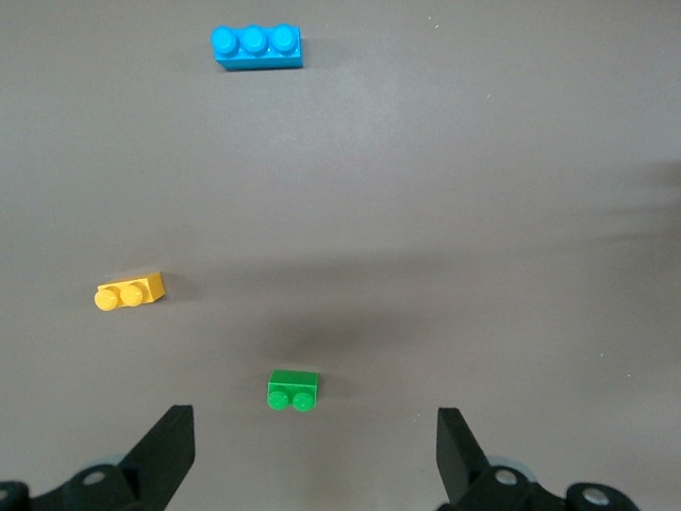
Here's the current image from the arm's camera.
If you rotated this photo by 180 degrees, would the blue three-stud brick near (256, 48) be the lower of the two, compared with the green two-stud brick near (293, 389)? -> yes
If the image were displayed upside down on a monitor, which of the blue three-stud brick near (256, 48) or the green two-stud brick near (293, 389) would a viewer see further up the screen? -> the green two-stud brick
